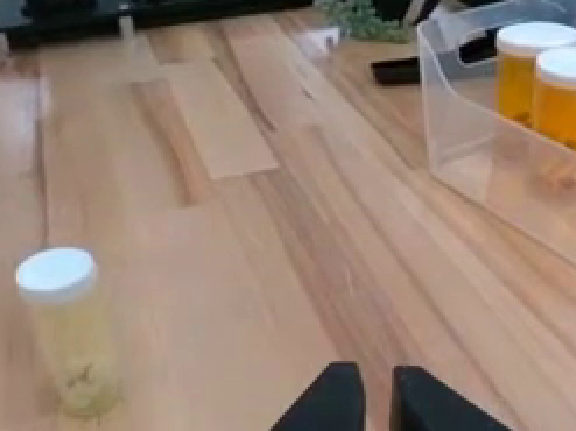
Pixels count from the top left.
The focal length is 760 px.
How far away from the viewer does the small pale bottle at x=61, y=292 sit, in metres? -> 0.263 m
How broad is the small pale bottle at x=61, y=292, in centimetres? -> 2.6 cm
